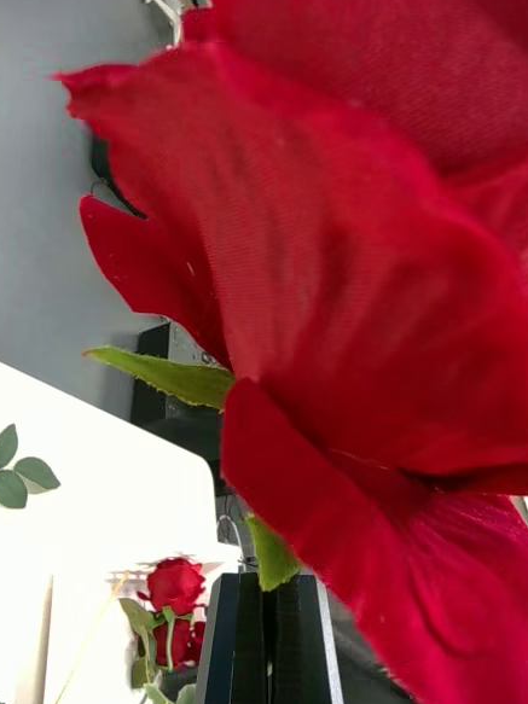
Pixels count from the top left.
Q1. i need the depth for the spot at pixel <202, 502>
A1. 35.8 in

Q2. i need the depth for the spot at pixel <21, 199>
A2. 71.8 in

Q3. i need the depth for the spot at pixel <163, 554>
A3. 23.3 in

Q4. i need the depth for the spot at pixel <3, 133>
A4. 72.0 in

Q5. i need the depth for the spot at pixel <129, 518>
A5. 27.3 in

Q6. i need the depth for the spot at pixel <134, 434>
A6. 30.2 in

